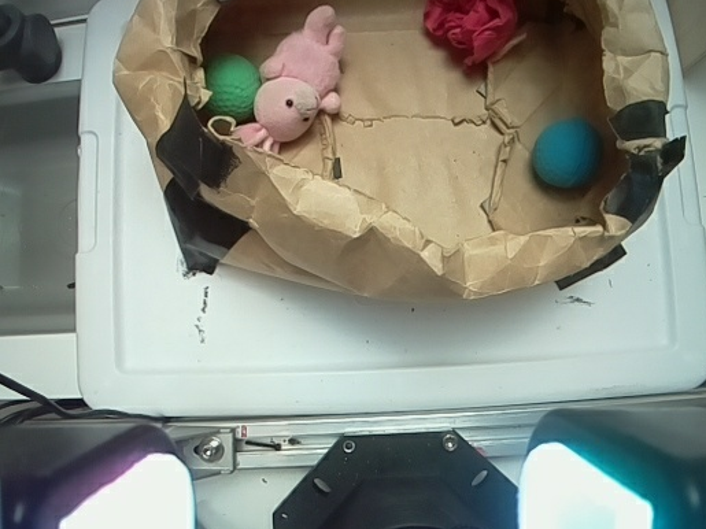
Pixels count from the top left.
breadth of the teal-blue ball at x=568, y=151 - 38 mm
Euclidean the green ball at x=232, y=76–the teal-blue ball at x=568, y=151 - 202 mm
